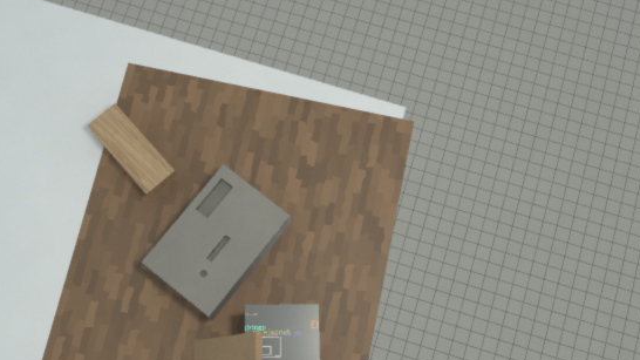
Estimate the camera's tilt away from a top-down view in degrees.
15 deg

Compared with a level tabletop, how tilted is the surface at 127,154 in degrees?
0 deg

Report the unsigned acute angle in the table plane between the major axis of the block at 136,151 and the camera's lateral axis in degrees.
48 deg

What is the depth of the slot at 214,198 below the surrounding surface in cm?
1.2 cm

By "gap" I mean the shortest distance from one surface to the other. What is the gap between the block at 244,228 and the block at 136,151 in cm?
4.8 cm

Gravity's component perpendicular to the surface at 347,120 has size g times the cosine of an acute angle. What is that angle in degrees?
0 deg

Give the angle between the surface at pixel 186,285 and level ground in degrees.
0 deg

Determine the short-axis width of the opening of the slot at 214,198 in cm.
1.9 cm

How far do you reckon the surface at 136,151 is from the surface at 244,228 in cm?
17.4 cm

